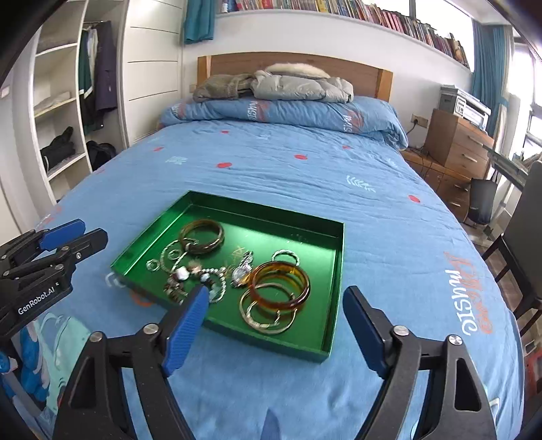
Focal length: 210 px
**Question:** Could you estimate how far the point at column 393, row 142 is from the camera in centimetres?
**Answer:** 103.7 cm

**Question:** Is the point at column 405, row 272 more than 47 cm from where the picture was taken? Write 1 for yes and 0 for no.
**Answer:** 0

**Question:** How far from the camera would you say the point at column 259, row 114 is in centimetres?
**Answer:** 104.0 cm

**Question:** What is the depth value of the point at column 401, row 277 in centimetres?
**Answer:** 28.8 cm

**Question:** So how far away from us is the point at column 144, row 189 in this picture in centimetres?
**Answer:** 44.6 cm

**Question:** which one is more distant the point at column 350, row 338 or the point at column 246, row 404
**Answer:** the point at column 350, row 338

